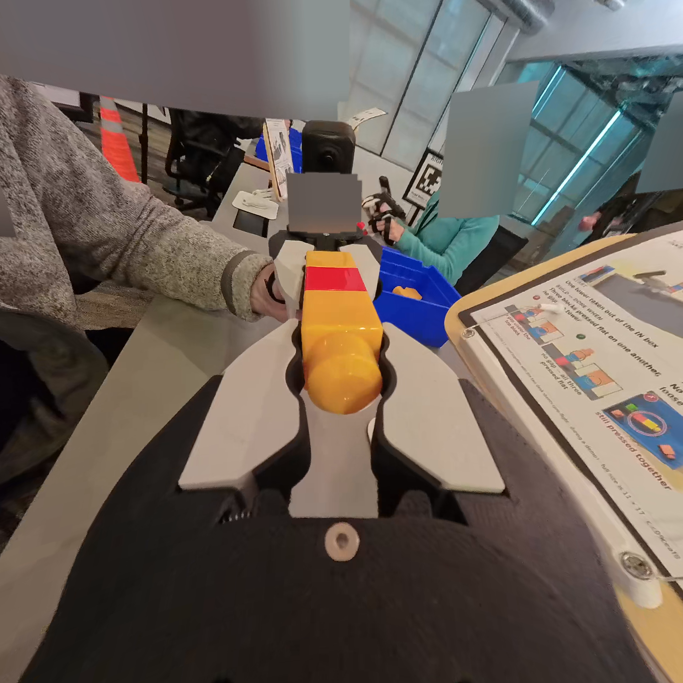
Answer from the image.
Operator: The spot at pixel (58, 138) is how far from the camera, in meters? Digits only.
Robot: 0.29
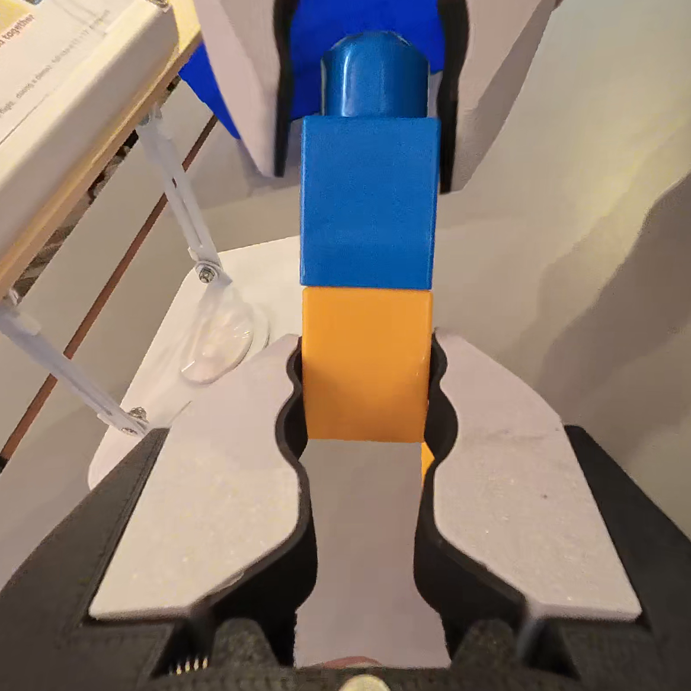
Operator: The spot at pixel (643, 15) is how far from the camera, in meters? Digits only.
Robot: 0.37
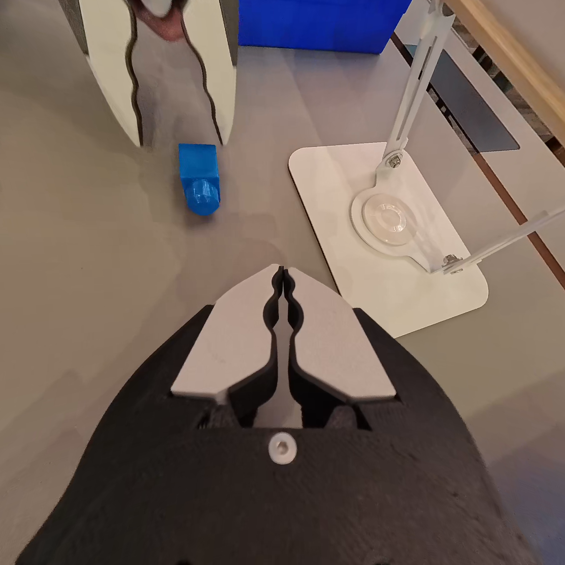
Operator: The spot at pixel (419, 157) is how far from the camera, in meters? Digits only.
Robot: 0.31
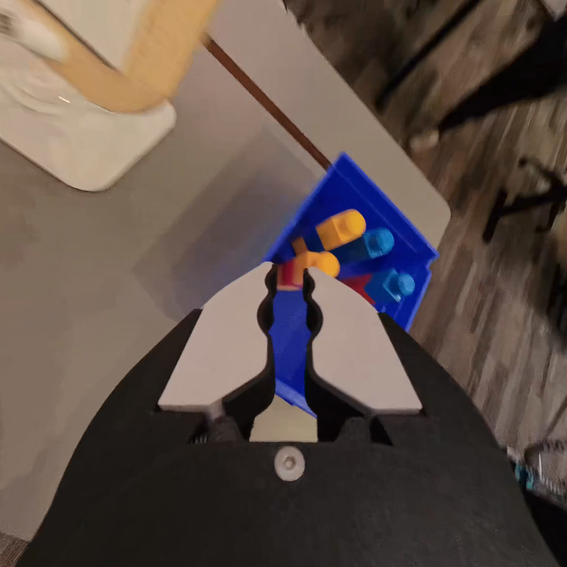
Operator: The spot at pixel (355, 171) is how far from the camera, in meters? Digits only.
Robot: 0.34
